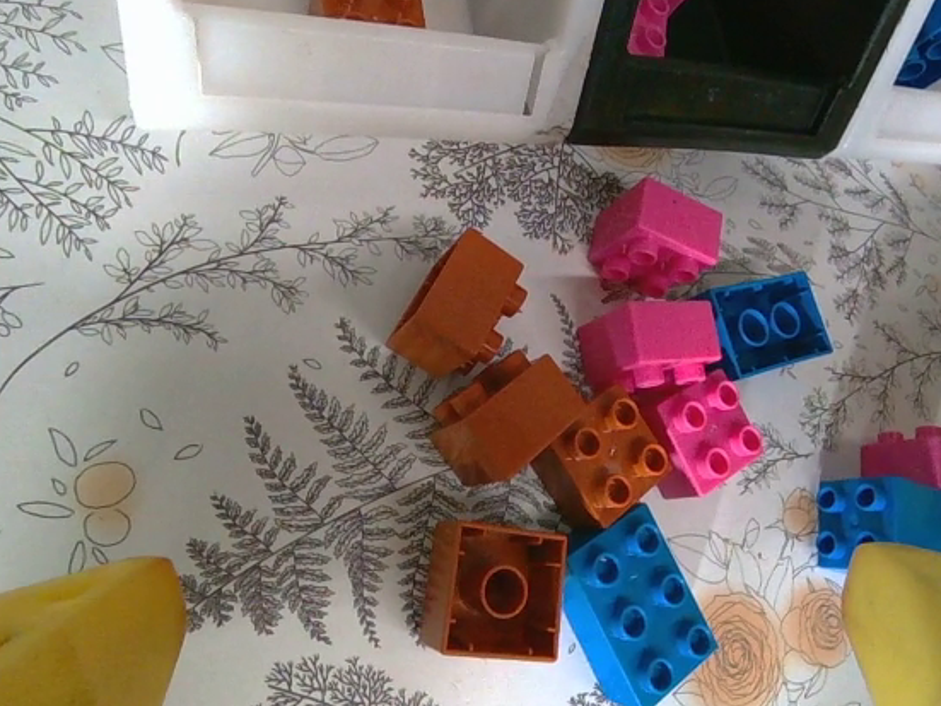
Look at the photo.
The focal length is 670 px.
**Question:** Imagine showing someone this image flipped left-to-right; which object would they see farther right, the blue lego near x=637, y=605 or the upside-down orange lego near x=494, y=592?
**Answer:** The upside-down orange lego.

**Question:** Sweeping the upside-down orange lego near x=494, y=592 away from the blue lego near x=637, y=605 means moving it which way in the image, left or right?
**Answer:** Left.

